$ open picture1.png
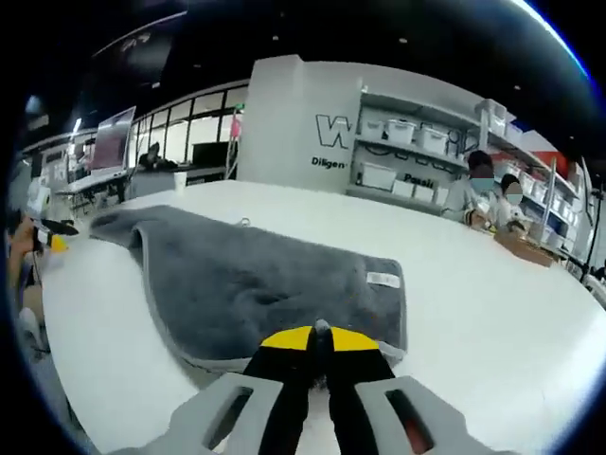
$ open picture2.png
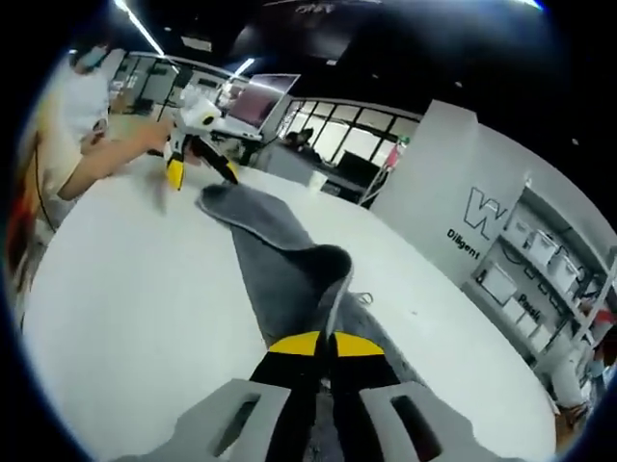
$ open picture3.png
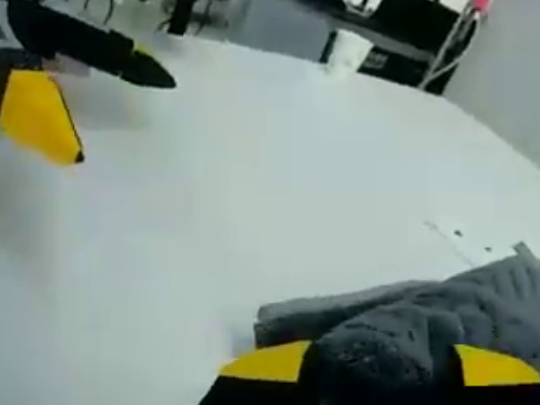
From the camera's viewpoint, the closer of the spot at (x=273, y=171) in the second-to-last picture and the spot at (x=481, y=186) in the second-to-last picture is the spot at (x=481, y=186) in the second-to-last picture.
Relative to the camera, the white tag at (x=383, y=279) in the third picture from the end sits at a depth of 0.29 m.
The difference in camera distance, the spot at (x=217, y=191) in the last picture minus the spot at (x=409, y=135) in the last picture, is -0.25 m.
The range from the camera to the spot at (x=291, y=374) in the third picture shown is 0.09 m.
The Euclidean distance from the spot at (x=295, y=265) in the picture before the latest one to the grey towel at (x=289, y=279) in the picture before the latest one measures 0.04 m.
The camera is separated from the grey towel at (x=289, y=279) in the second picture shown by 0.28 m.
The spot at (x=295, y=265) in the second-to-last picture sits 0.31 m from the camera.
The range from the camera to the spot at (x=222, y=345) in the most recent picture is 0.17 m.
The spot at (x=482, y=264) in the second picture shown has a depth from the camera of 1.81 m.
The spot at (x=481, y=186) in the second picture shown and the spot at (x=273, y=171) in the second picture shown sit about 2.80 m from each other.
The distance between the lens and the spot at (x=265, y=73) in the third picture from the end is 2.25 m.
